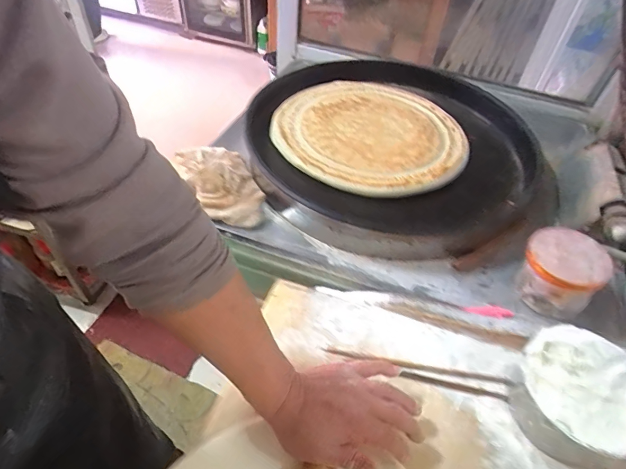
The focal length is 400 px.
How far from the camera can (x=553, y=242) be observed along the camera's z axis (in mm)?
543

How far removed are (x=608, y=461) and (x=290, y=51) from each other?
3.486ft

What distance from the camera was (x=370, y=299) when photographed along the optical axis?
1.843ft

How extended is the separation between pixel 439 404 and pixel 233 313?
11.04 inches

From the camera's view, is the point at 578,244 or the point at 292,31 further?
the point at 292,31

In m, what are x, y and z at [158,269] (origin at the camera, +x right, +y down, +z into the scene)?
(-0.124, 0.028, 0.321)

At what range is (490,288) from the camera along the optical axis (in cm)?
59.2

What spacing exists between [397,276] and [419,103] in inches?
17.48

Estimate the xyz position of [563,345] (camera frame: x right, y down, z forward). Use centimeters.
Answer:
(27.9, 12.3, 44.4)

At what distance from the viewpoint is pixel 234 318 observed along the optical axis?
0.357 metres

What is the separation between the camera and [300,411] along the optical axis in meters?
0.390

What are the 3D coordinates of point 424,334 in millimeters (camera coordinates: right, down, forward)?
(148, 133, 531)

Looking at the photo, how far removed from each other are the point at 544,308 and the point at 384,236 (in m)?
0.238

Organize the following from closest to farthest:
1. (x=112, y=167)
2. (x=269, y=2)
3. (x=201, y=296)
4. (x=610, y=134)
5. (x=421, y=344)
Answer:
(x=112, y=167) < (x=201, y=296) < (x=421, y=344) < (x=610, y=134) < (x=269, y=2)

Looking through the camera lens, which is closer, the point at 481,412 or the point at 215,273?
the point at 215,273

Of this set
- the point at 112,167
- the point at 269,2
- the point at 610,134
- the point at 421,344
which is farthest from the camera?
the point at 269,2

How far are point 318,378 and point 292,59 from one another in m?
0.925

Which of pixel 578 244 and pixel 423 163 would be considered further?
pixel 423 163

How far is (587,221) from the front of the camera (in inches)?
24.89

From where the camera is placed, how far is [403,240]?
1.916ft

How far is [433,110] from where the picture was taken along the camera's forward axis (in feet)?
2.761

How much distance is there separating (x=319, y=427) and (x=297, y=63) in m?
0.956

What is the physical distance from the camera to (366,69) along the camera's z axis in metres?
0.915
